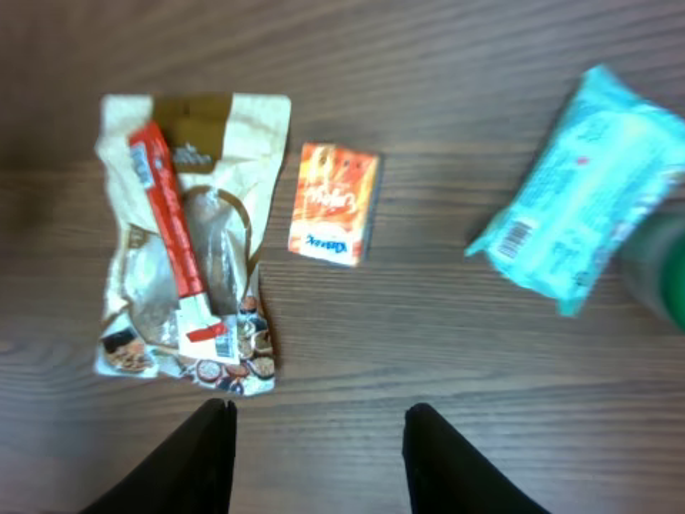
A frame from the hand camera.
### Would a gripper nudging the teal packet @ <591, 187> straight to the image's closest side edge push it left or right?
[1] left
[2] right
2

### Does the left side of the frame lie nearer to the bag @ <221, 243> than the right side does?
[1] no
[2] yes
2

